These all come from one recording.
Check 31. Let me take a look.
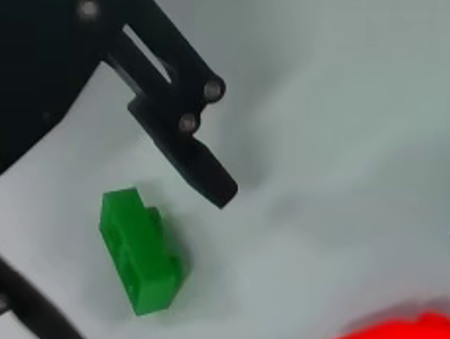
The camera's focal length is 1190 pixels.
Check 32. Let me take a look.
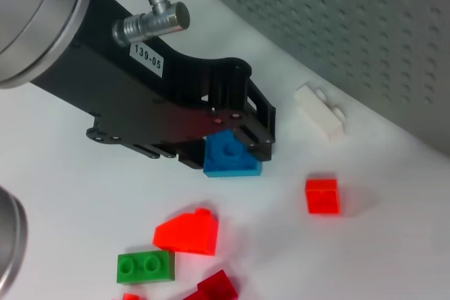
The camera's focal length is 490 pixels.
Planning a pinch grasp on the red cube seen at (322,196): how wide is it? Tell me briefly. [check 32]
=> That'd be about 16 mm.
